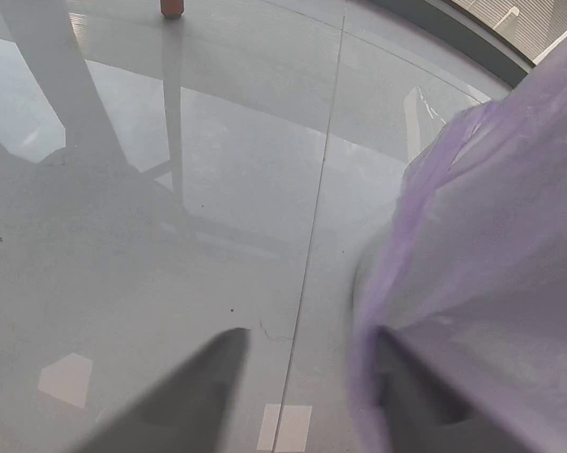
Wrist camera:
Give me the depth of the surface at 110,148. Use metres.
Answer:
I'd estimate 0.191 metres.
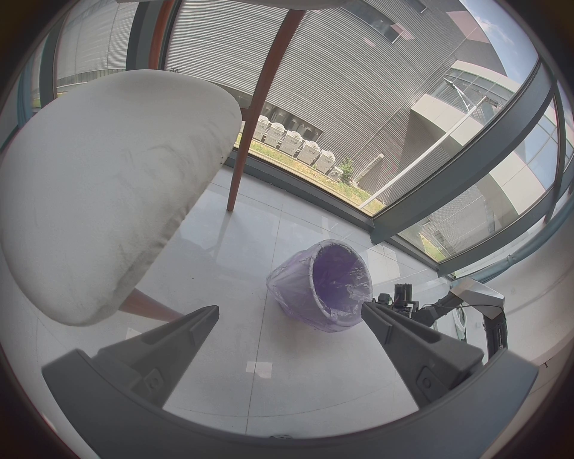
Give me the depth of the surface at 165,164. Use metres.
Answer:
I'd estimate 0.080 metres.
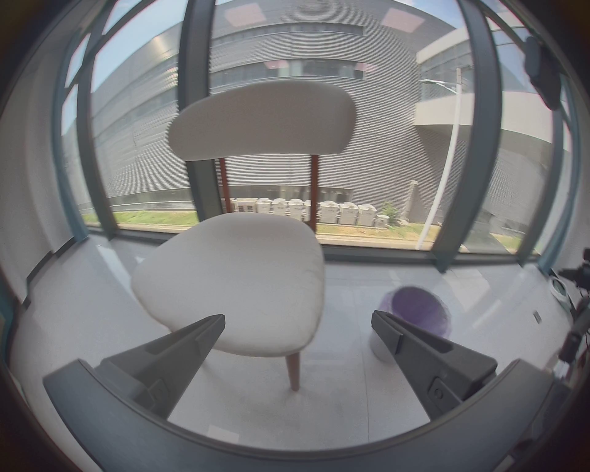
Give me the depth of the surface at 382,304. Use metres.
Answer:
I'd estimate 0.440 metres.
